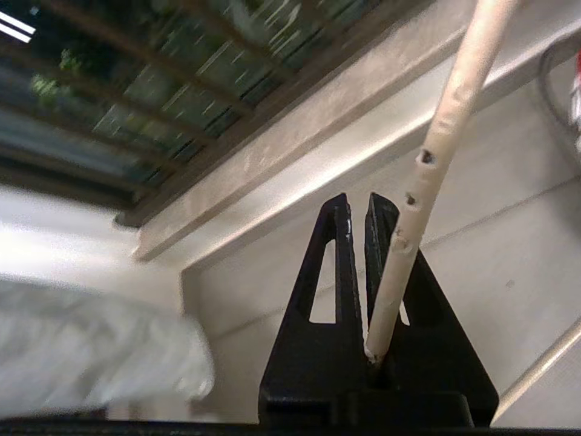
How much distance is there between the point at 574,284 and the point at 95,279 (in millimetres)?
1228

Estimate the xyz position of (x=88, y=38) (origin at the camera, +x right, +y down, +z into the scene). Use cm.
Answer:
(-34.4, -30.8, 70.0)

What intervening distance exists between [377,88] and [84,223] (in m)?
0.887

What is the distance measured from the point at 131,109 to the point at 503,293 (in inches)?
33.92

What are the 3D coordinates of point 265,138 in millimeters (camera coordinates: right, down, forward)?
(-59, -189, 949)

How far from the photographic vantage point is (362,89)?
2.564 ft

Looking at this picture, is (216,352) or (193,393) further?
(216,352)

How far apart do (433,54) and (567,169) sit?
0.363m

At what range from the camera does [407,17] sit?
28.65 inches

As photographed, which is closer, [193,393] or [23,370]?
[23,370]

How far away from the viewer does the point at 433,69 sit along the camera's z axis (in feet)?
2.488

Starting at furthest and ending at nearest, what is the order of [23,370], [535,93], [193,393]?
[535,93] → [193,393] → [23,370]

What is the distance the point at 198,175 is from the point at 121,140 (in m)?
0.200

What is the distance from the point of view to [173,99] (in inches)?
33.59

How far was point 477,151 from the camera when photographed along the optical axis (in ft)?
2.880

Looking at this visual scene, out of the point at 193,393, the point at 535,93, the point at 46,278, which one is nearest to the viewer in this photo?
the point at 193,393

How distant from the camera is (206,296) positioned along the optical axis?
143.6cm

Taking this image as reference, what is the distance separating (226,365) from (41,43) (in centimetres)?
99.9

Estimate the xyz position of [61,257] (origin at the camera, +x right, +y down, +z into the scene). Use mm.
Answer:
(-647, 111, 1158)

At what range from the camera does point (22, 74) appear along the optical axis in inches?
29.70

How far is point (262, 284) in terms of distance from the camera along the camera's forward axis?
49.49 inches

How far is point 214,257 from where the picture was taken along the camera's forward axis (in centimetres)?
139.5

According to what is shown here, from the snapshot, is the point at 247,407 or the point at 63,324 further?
the point at 247,407
